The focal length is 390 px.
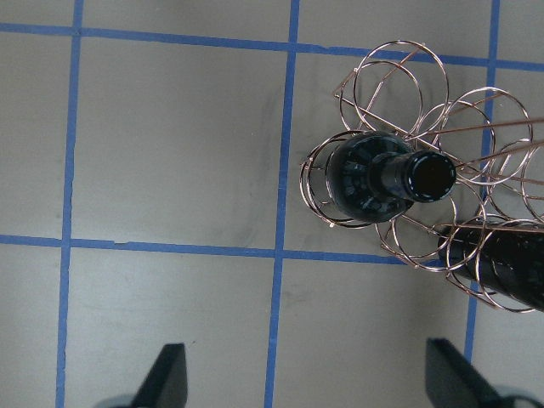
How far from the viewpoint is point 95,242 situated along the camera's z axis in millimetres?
451

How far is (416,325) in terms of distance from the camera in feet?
1.55

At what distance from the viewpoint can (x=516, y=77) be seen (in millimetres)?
462

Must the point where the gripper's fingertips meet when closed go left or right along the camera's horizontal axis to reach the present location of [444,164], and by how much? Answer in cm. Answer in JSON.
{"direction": "right", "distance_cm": 7.6}

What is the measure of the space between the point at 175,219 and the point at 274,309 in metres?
0.16

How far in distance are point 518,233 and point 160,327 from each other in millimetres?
384

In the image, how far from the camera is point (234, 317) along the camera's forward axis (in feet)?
1.52

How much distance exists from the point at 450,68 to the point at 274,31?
21.0 cm

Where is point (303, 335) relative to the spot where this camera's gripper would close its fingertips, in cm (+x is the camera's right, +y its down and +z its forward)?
(2.0, 9.9, 30.7)

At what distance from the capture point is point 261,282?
46.2 cm

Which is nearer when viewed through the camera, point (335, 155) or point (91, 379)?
point (335, 155)

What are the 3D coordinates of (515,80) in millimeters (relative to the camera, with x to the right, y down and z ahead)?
(282, -143, 462)

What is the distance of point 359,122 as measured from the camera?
17.98 inches

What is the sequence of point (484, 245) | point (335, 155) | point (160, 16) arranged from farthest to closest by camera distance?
point (160, 16) > point (484, 245) > point (335, 155)

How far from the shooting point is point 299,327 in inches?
18.35

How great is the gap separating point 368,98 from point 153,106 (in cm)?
24.7

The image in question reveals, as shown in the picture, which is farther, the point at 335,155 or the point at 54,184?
the point at 54,184

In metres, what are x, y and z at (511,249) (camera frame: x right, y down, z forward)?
(0.198, 0.040, 0.331)

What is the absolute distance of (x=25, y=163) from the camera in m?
0.44

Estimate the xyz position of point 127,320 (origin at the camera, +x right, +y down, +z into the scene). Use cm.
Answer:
(-17.5, 13.9, 45.7)

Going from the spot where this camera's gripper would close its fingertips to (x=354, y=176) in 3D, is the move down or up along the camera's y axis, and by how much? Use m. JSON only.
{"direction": "up", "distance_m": 0.078}

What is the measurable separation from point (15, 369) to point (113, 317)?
13.0 cm

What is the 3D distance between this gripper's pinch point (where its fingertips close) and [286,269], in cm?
30.3

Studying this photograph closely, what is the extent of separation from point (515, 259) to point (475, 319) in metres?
0.18

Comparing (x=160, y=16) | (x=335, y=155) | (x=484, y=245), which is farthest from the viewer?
(x=160, y=16)

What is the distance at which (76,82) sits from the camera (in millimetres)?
441
